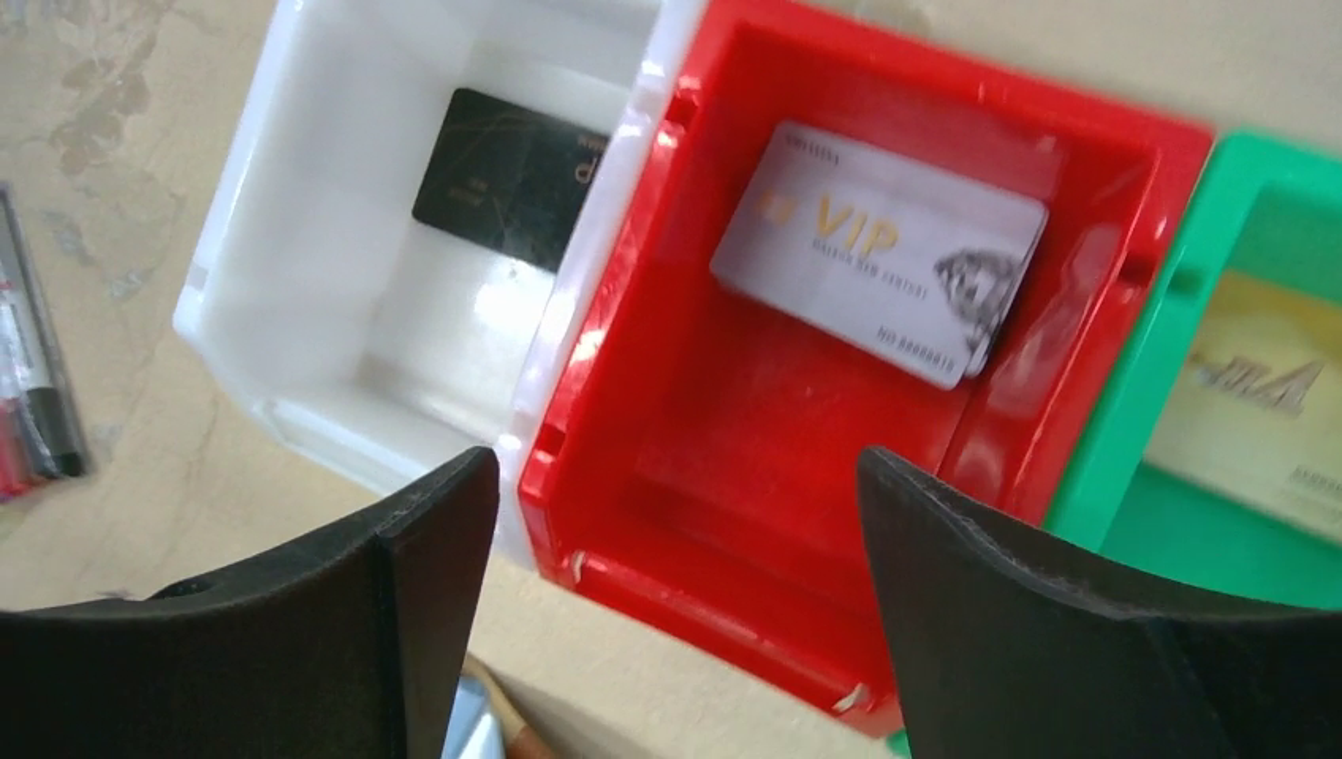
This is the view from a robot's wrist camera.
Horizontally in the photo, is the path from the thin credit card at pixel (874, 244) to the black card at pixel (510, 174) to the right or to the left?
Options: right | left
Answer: left
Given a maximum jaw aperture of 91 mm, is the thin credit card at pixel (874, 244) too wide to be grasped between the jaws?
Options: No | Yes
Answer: No
